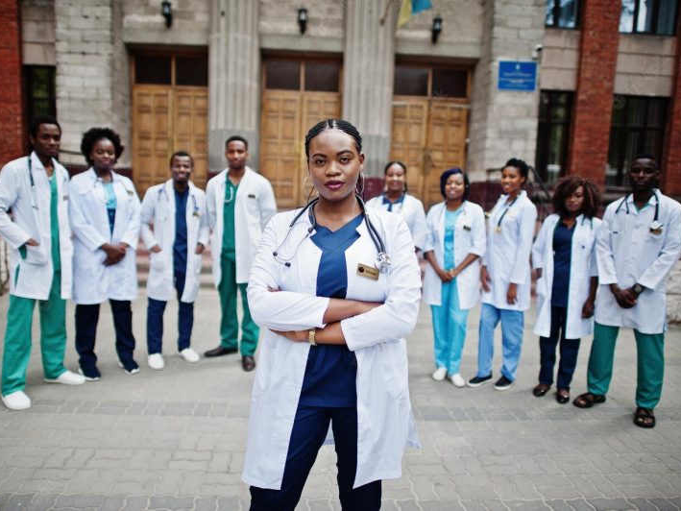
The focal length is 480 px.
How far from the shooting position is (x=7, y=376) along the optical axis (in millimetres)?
3953

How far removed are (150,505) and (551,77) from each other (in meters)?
13.6

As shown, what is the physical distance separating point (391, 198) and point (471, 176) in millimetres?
8561

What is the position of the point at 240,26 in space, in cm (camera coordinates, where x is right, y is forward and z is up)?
(-243, 1165, 558)

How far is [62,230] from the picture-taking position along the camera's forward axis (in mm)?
4208

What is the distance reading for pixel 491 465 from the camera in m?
3.34

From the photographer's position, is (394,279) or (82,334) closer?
(394,279)

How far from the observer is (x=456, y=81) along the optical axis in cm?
1334

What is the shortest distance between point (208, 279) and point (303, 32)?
7123mm

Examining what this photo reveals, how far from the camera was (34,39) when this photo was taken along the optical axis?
12.0 metres

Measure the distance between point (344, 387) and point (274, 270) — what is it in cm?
59

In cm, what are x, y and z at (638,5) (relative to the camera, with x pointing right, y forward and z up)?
(813, 1324, 683)

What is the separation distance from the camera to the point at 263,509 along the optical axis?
78.2 inches

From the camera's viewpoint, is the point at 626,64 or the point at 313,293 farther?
the point at 626,64

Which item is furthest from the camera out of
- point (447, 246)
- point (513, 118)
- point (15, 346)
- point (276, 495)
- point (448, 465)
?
point (513, 118)

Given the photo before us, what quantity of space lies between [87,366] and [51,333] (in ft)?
1.51

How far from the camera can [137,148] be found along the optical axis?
12.8 metres

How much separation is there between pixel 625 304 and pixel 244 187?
12.2 feet

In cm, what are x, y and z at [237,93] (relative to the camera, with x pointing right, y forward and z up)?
(-255, 1187, 402)

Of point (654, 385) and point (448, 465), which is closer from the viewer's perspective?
point (448, 465)

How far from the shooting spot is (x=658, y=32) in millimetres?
13362

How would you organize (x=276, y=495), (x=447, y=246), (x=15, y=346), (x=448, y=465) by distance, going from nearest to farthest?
1. (x=276, y=495)
2. (x=448, y=465)
3. (x=15, y=346)
4. (x=447, y=246)

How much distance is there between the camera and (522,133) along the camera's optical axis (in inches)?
493
